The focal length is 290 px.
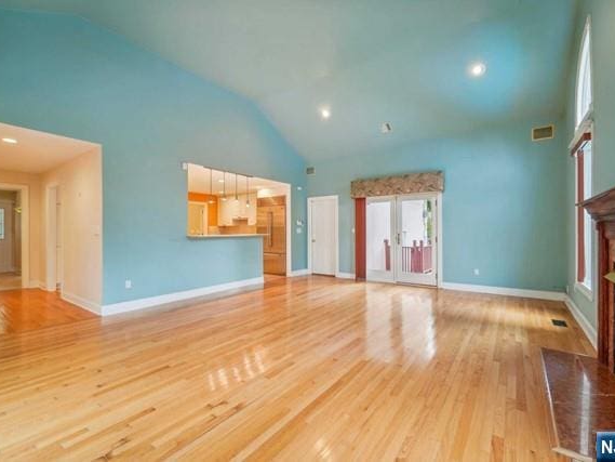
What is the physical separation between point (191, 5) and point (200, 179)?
3.81m

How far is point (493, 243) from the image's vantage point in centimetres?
530

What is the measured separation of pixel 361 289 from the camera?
5.86m

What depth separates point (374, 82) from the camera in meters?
5.07

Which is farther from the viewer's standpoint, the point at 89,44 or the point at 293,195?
the point at 293,195

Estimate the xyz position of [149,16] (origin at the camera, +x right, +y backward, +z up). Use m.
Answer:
(-2.04, -3.86, 2.77)

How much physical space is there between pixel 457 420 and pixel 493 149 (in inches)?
199

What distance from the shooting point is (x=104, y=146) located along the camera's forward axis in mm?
4175

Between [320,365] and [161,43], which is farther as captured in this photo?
[161,43]

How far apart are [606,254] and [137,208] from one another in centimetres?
547

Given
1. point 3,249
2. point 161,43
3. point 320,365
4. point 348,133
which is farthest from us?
point 3,249

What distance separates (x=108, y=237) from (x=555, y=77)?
269 inches

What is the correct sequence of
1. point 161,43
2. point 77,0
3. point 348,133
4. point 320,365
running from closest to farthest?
point 320,365
point 77,0
point 161,43
point 348,133

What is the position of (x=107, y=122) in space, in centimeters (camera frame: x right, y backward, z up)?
(-279, -419, 151)

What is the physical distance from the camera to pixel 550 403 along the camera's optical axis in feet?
5.74

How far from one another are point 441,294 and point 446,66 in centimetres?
377

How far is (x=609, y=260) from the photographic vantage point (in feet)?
7.27

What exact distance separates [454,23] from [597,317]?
12.1 ft

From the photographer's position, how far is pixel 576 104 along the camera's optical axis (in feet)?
12.3

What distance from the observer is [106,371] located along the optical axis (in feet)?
8.22

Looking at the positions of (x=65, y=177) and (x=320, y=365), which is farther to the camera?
(x=65, y=177)

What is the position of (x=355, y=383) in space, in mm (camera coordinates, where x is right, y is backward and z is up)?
(368, -2234, -1167)

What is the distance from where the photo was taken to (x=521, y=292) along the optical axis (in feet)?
16.5
